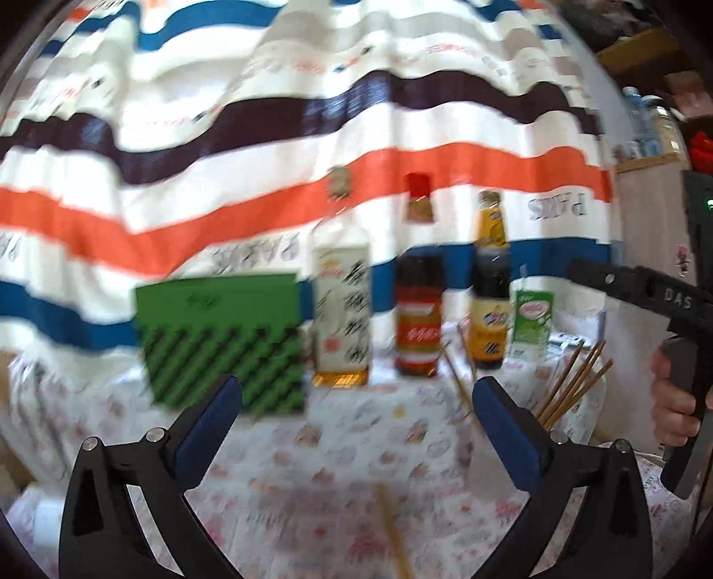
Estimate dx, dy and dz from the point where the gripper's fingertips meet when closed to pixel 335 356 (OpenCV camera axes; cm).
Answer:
(-2.1, 3.1, 17.3)

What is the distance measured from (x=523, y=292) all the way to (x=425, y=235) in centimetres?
18.3

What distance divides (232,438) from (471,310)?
34.2cm

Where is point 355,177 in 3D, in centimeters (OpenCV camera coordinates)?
(0.1, -15.0, 32.1)

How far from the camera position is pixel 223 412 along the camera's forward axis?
0.09 meters

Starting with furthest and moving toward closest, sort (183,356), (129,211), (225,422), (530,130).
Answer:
(530,130) → (129,211) → (183,356) → (225,422)

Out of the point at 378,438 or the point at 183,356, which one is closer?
the point at 183,356

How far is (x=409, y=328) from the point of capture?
0.32 metres

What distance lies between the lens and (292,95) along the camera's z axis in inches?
10.75

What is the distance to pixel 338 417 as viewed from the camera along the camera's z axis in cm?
28.1

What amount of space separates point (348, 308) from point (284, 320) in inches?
3.31

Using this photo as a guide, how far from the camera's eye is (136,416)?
0.23 m

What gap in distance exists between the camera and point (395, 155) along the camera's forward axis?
1.045 ft

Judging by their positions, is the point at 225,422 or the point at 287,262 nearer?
the point at 225,422

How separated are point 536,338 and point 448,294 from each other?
0.538ft

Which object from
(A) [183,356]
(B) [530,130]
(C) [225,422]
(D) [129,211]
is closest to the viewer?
(C) [225,422]

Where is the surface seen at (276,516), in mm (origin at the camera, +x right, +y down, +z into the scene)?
(-93, 260, 238)

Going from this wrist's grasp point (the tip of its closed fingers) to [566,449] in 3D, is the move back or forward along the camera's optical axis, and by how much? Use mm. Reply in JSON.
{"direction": "back", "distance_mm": 77}

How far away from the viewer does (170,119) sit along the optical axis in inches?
10.43

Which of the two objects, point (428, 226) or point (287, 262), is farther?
point (287, 262)

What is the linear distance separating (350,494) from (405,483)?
0.247ft

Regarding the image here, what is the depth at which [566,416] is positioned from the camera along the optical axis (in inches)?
13.41

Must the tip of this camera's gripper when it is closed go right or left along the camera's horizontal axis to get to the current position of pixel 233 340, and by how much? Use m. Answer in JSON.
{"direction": "left", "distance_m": 0.109}

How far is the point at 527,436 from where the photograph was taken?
61 millimetres

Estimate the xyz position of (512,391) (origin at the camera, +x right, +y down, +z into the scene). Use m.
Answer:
(0.220, 0.132, 0.320)

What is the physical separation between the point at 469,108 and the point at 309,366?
0.41 meters

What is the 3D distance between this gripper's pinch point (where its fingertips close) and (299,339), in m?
0.12
